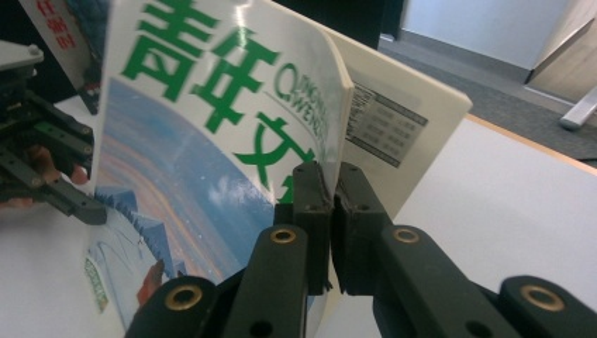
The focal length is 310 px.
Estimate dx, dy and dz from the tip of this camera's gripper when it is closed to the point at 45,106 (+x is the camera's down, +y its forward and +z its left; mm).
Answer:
(-59, 131, 211)

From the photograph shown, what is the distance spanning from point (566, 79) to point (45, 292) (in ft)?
6.67

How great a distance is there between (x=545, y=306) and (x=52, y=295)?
34.2cm

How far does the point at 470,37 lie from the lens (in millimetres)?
1566

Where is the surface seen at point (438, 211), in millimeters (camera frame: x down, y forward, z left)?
(40, 291, -135)

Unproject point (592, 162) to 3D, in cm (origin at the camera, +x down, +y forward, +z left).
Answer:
(-2.6, 113.7, -110.4)

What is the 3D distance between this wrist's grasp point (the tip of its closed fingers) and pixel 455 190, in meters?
0.25

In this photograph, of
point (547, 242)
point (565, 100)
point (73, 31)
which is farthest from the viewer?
point (565, 100)

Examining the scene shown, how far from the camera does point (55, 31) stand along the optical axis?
1.252 feet

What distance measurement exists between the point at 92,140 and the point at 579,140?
5.343 ft

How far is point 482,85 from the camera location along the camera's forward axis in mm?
1529

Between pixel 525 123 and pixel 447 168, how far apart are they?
1.30m

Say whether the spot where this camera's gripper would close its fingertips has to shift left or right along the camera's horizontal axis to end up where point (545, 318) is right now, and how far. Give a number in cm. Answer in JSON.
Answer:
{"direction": "right", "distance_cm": 3.2}

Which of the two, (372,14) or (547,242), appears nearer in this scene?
(547,242)

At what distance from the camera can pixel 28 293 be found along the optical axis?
0.27 m

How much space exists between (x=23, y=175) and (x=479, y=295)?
284 mm

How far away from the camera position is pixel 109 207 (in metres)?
0.22

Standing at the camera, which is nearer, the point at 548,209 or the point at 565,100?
the point at 548,209

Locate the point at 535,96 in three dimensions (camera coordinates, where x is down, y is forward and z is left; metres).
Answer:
(-0.345, 1.429, -1.125)

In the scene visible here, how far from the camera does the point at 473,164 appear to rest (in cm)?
32.9

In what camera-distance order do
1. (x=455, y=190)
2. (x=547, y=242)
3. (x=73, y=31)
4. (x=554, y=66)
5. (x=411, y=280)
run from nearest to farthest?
(x=411, y=280) < (x=547, y=242) < (x=455, y=190) < (x=73, y=31) < (x=554, y=66)

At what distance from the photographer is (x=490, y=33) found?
1489 mm

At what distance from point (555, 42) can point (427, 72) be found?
571 mm

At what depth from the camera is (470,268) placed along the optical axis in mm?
251

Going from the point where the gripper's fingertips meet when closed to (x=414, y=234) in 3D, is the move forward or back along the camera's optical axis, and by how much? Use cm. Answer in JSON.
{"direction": "back", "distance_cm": 4.0}

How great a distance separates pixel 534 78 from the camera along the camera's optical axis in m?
1.51

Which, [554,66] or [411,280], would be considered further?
[554,66]
